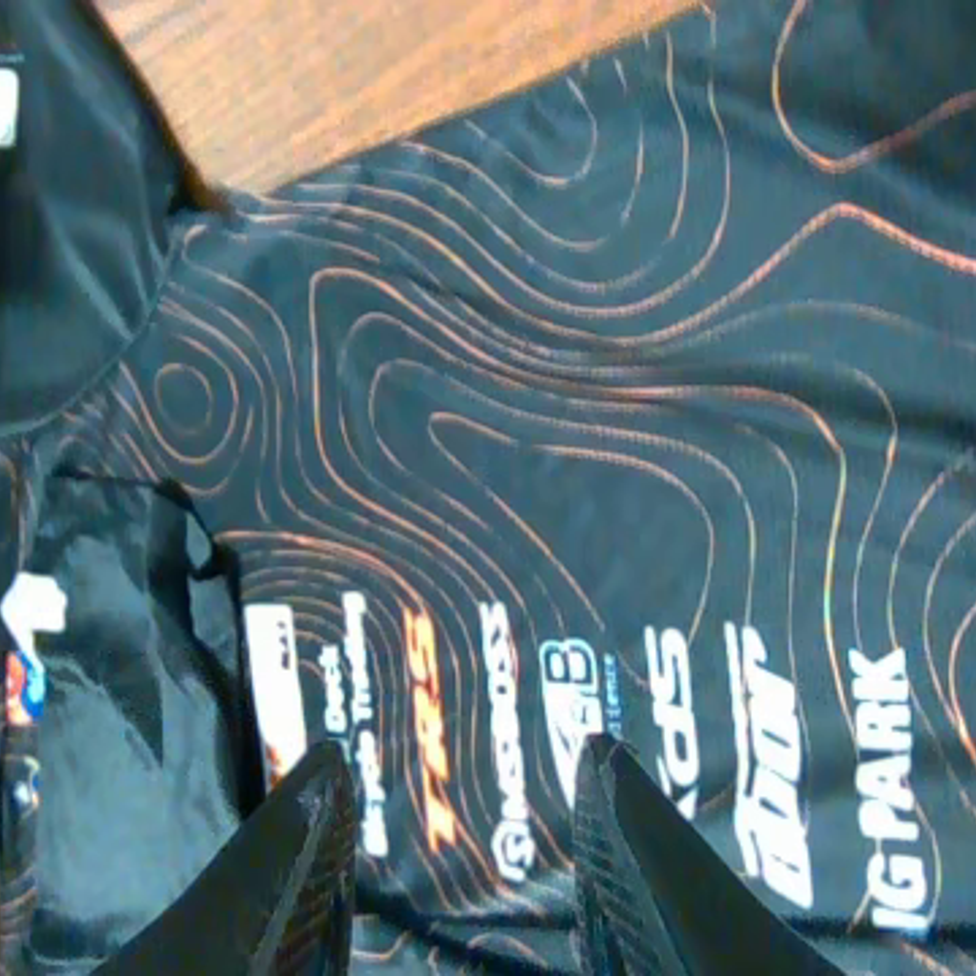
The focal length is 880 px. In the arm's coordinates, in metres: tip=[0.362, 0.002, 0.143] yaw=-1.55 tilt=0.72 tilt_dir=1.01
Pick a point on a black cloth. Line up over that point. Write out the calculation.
Black cloth: at (727, 416)
Going straight down, the gripper lands at: (824, 596)
Offset right in the image ≈ -0.025 m
Offset up in the image ≈ 0.045 m
Image right, in the arm's axes = (cos(yaw), sin(yaw)) = (cos(-1.55), sin(-1.55)) = (0.021, -1.000)
Image up, in the arm's axes = (-sin(yaw), cos(yaw)) = (1.000, 0.021)
Move = offset right × image right + offset up × image up = -0.025 × (0.021, -1.000) + 0.045 × (1.000, 0.021) = (0.044, 0.026) m
Goal = tip + move = (0.362, 0.002) + (0.044, 0.026) = (0.406, 0.028) m
Distance to move = √(0.044² + 0.026²) = 0.051 m
Lined up to begin with (within 0.02 m)? 0.051 ≥ 0.02, so no
